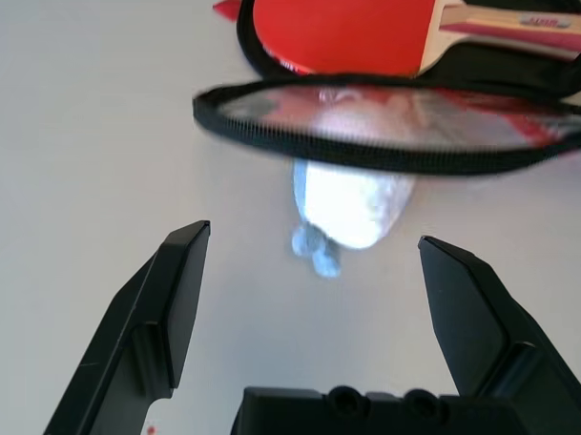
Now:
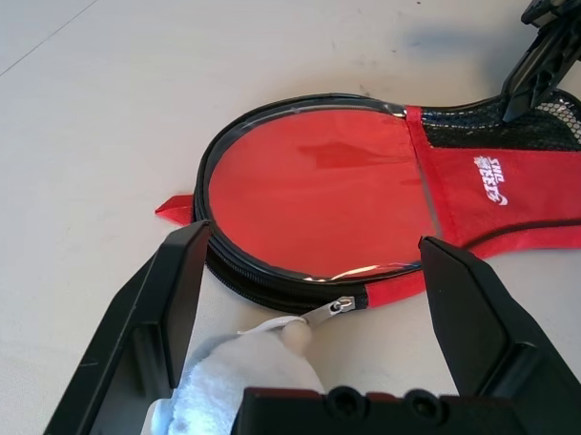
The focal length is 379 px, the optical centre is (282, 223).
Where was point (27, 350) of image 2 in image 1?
[94, 95]
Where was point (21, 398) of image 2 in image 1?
[90, 123]
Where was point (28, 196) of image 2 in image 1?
out of view
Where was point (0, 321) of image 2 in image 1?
[77, 73]
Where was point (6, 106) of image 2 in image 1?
out of view
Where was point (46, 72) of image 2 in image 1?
out of view
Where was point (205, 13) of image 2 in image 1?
out of view
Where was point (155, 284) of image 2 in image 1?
on the gripper
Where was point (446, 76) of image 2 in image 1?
out of view
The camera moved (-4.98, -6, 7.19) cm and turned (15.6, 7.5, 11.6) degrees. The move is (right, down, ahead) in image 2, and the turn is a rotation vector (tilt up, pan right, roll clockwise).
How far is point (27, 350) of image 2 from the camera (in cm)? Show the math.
In image 1: (94, 95)
Lens distortion: small
With the camera's turn undone = (94, 95) rotated by (-15.6, -7.5, -11.6) degrees = (24, 243)
Shift in y = 243 − 350 = -107 px
Pixels from centre = 243 − 223 = 20 px
Depth = (focal length × move down − pixels from centre × move ahead) ÷ shift = (379 × (-6) − 20 × 7.19) ÷ (-107) = (-2274 − 143.8) ÷ (-107) = -2417.8 ÷ (-107) = 22.6 cm
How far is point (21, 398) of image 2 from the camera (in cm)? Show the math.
In image 1: (90, 123)
Lens distortion: small
With the camera's turn undone = (90, 123) rotated by (-15.6, -7.5, -11.6) degrees = (21, 272)
Shift in y = 272 − 398 = -126 px
Pixels from centre = 272 − 223 = 49 px
Depth = (focal length × move down − pixels from centre × move ahead) ÷ shift = (379 × (-6) − 49 × 7.19) ÷ (-126) = (-2274 − 352.31) ÷ (-126) = -2626.31 ÷ (-126) = 20.8 cm
